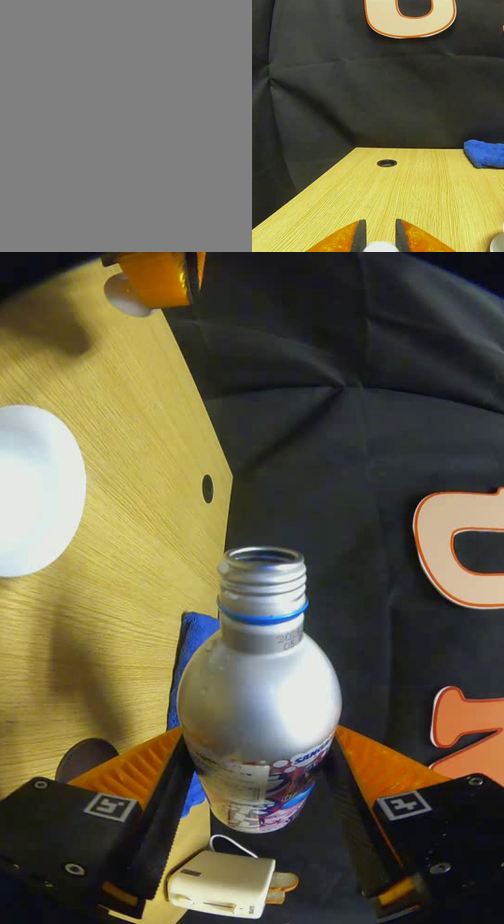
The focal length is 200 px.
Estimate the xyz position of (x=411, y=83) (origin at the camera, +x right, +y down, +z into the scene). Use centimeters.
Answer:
(10.0, -14.5, 57.8)

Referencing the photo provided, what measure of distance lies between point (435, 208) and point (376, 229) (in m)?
0.12

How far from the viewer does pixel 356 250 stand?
0.309 ft

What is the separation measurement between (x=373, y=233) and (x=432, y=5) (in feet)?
2.16

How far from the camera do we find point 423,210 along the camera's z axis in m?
0.31

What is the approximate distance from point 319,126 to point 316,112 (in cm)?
5.4

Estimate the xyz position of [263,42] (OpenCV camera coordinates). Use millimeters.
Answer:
(-371, -319, 528)

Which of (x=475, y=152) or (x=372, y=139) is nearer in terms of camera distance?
(x=475, y=152)

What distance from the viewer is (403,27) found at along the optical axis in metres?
0.53

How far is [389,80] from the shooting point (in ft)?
1.93

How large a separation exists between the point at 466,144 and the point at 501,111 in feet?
0.56

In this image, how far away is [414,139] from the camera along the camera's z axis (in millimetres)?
640

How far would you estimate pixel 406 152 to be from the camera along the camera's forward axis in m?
0.63

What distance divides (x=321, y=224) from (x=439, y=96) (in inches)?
19.42

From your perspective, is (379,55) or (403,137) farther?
(403,137)

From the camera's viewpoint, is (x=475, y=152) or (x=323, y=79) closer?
(x=475, y=152)

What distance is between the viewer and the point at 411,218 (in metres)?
0.29

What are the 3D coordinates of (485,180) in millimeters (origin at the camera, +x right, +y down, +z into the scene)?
(247, 137, 397)

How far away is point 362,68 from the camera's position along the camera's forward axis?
0.59 m

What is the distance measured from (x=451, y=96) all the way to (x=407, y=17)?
0.30 m

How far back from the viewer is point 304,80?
0.61 meters
